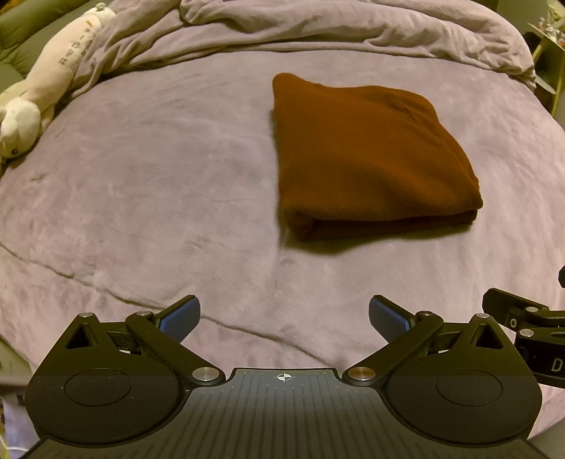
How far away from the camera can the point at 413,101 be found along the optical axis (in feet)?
0.937

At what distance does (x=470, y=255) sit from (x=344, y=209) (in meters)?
0.154

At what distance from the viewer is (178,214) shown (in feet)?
0.933

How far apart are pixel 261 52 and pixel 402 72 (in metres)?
0.307

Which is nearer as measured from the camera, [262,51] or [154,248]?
[154,248]

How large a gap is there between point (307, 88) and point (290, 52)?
0.280 metres

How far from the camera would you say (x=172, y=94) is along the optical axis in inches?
16.74

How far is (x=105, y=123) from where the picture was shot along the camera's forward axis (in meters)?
0.406

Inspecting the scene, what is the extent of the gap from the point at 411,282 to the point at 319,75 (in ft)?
1.274

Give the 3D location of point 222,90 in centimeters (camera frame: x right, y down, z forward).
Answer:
(-10.9, -25.1, 40.9)

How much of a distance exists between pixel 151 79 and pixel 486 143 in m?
0.683

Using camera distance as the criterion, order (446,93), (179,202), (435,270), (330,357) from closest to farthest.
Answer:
1. (330,357)
2. (435,270)
3. (179,202)
4. (446,93)

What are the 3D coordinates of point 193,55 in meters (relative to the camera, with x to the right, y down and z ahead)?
(-0.218, -0.425, 0.501)

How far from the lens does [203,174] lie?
31.3 cm

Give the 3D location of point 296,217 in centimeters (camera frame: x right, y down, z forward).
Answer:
(1.0, -1.3, 22.5)

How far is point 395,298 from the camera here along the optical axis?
8.58 inches

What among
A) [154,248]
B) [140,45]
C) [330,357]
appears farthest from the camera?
[140,45]

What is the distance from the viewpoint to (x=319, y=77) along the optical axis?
16.24 inches

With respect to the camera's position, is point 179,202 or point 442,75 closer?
point 179,202

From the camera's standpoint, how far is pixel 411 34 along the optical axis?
0.438 m

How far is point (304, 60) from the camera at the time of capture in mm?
454

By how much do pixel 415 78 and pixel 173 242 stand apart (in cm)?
51.3
